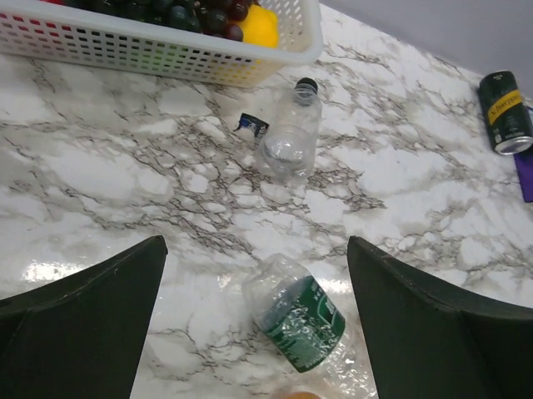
**Question:** Relative to the photo, should the black cap seen at [304, 82] be pushed down or up so it arrives at the green label?
**Answer:** down

**Question:** The green label: move left or right to align with the gripper?
**Answer:** left

**Question:** Would a leftward move of the gripper carry it toward the black cap seen at [304, 82]?
**Answer:** no

**Question:** For the bottle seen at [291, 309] to reach the black cap seen at [304, 82], which vertical direction in the image does it need to move?
**Answer:** up

**Question:** Name the horizontal direction in the image that the bottle should be moved to align with the gripper.
**Answer:** left

**Question:** Moving 20 cm along the pointing direction, do the gripper's fingertips undershoot the black cap seen at [304, 82]?
**Answer:** yes

